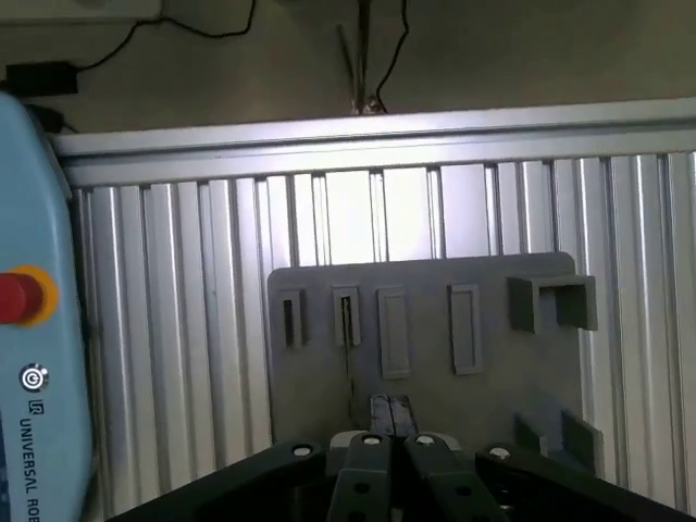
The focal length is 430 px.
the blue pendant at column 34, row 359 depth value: 25 cm
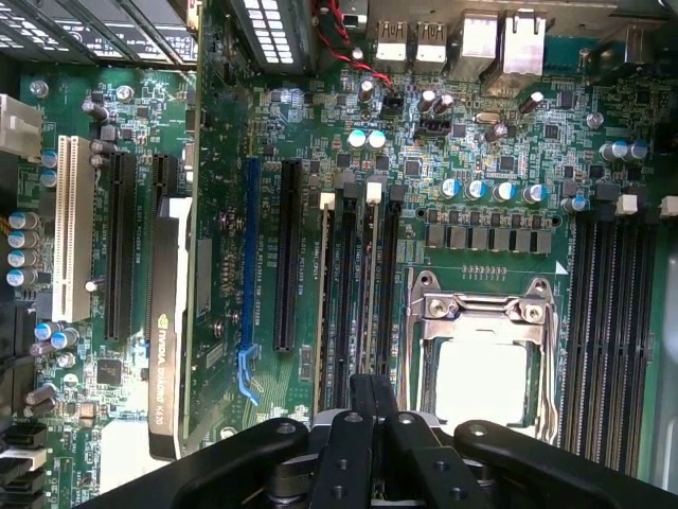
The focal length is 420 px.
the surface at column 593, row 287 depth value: 20 cm
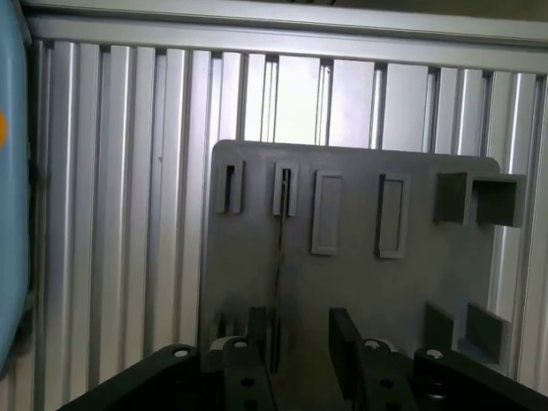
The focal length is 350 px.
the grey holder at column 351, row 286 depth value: 25 cm
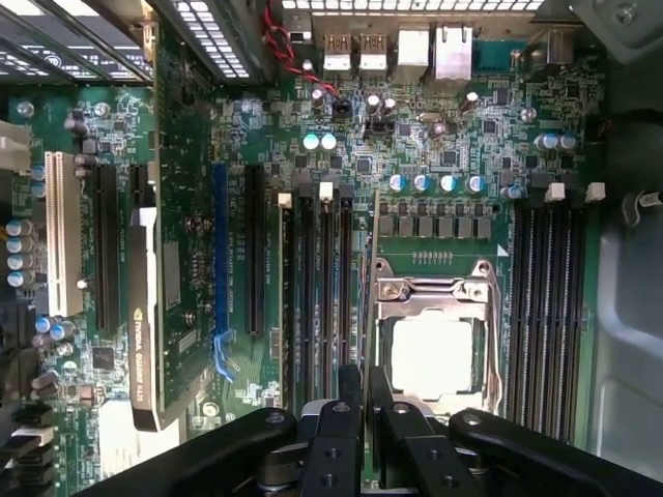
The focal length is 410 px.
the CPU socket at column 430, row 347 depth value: 22 cm
